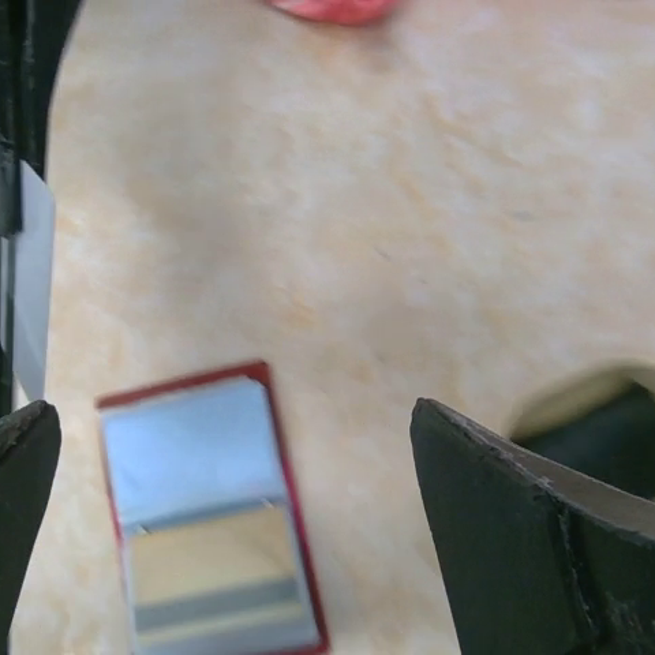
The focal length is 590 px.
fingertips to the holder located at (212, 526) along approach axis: 4 centimetres.
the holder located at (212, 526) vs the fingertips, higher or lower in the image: Lower.
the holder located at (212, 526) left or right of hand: Left.
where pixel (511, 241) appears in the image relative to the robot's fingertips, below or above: Above.
